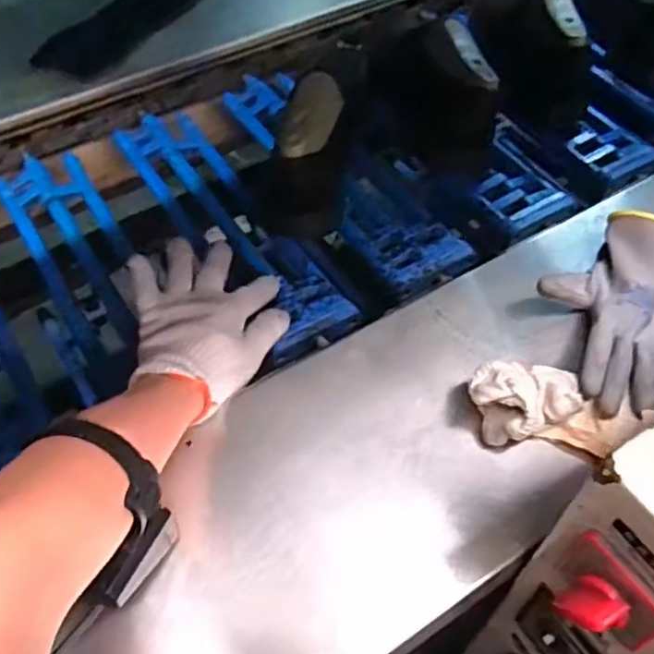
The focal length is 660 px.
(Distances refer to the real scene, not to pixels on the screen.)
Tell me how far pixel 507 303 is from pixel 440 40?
0.315 meters

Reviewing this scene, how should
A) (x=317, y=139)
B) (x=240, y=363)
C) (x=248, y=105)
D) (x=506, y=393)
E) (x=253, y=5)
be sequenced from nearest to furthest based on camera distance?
(x=506, y=393), (x=240, y=363), (x=317, y=139), (x=248, y=105), (x=253, y=5)

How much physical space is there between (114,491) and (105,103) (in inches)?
23.90

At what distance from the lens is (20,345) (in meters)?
0.893

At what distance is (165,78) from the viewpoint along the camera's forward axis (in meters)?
0.849

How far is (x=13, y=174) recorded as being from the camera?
76.5cm

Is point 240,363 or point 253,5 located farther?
point 253,5

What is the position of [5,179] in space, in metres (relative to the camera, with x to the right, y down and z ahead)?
(-0.347, -0.157, 0.742)

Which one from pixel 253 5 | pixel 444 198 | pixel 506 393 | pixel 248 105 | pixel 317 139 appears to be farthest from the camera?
pixel 253 5

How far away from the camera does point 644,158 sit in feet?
2.472

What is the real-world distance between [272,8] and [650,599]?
0.860 metres

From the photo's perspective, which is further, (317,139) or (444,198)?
(444,198)

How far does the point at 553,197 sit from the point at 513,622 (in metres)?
0.436

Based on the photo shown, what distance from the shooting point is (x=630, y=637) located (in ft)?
1.154

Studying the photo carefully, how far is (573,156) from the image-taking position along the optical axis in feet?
2.493

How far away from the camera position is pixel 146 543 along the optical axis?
413 mm

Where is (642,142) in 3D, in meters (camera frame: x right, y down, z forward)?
(0.368, -0.213, 0.776)

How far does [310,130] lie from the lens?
2.084 ft

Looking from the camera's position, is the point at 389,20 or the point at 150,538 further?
the point at 389,20

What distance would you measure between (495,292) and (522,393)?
151mm

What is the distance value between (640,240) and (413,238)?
21.2 cm

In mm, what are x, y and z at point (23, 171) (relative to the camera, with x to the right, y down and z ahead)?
(-332, -169, 752)

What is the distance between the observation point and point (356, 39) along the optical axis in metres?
0.887
